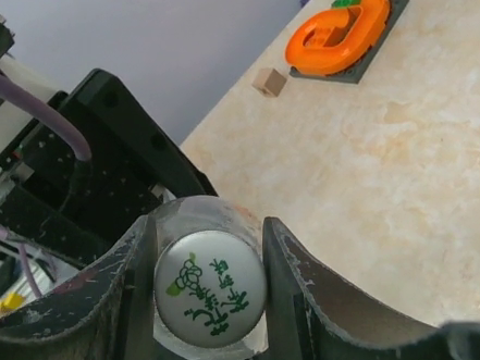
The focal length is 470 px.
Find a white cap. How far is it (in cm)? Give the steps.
Location: (211, 284)
Edge pixels: (210, 231), (210, 347)
Size in pixels = 347 − 231 = 116 px
True size ≈ 3.0 cm
Distance = focal length × true size / size in pixels = 470 × 3.0 / 116 = 12.2 cm
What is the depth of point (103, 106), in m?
0.23
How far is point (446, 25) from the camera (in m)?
0.51
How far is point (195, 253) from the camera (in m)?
0.12
